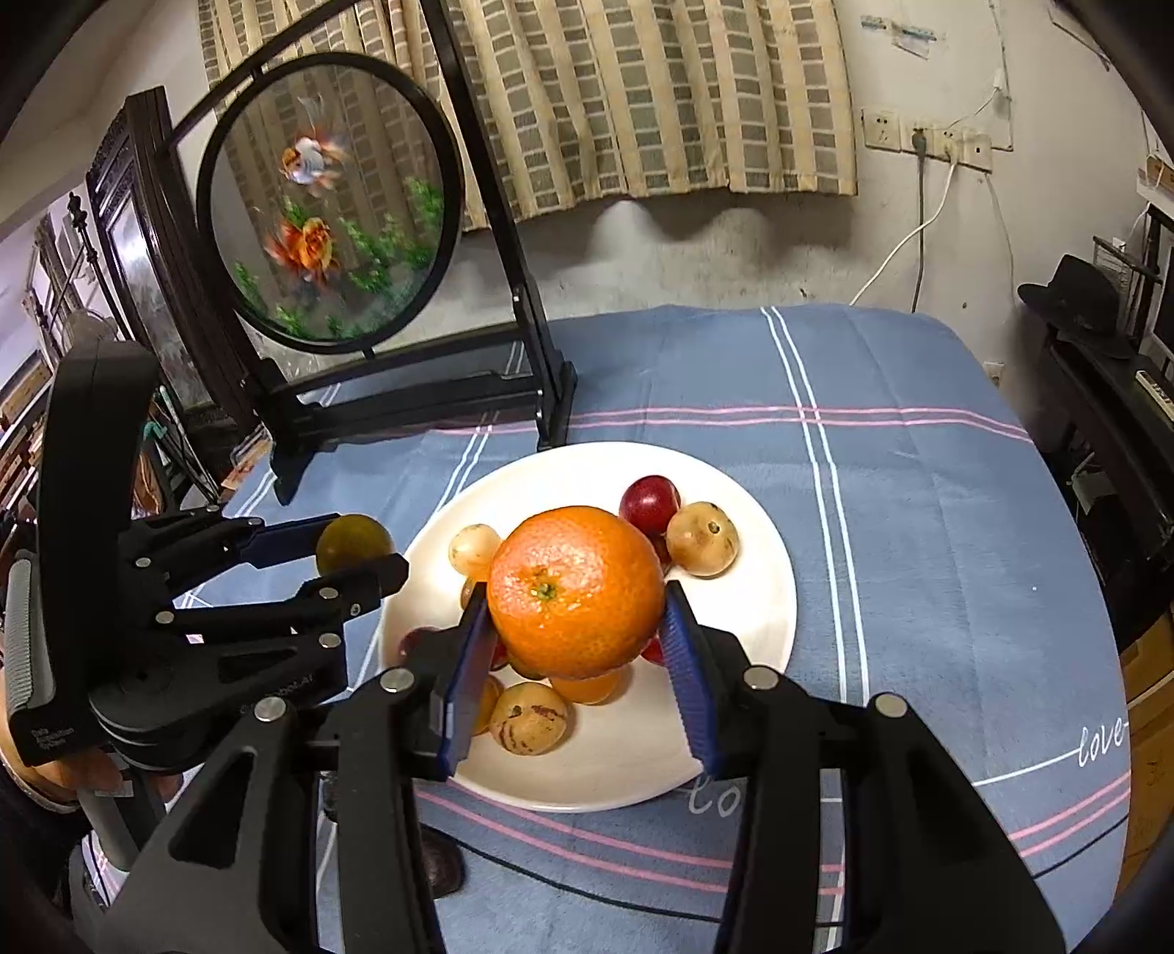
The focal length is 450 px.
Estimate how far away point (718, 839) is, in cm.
16.2
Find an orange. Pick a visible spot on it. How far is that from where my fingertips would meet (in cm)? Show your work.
Where the fingertips would meet: at (585, 603), depth: about 12.9 cm
Orange: at (575, 591), depth: about 9.6 cm
Forward = object depth - fingertip depth = 9.6 - 12.9 = -3.3 cm
Right of the fingertips: about -0.2 cm
Down from the fingertips: about -1.2 cm
Distance = sqrt(forward^2 + right^2 + down^2) = sqrt((-3.3)^2 + (-0.2)^2 + (-1.2)^2) = 3.5 cm
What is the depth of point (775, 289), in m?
0.892
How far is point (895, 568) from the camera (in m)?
0.230
